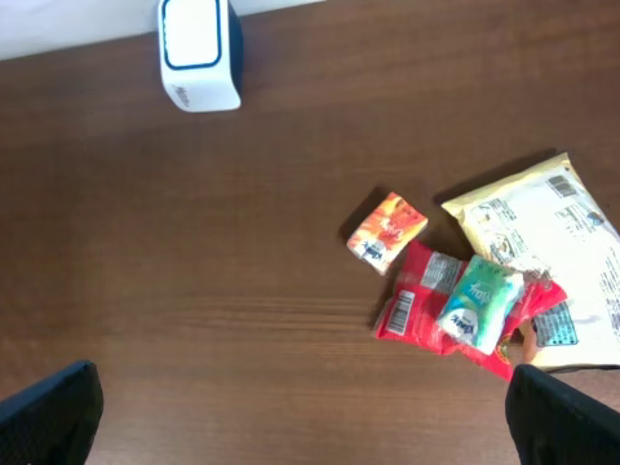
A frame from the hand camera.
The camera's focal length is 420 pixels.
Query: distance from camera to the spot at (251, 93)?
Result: About 548 millimeters.
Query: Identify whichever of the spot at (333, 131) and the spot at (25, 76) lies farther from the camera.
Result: The spot at (25, 76) is the farther one.
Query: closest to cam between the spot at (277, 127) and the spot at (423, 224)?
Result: the spot at (423, 224)
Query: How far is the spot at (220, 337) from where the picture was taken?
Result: Somewhere near 486 millimeters.
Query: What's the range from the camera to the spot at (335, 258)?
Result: That's 480 millimeters.
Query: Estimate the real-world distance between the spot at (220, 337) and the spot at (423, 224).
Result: 262 millimeters or so.
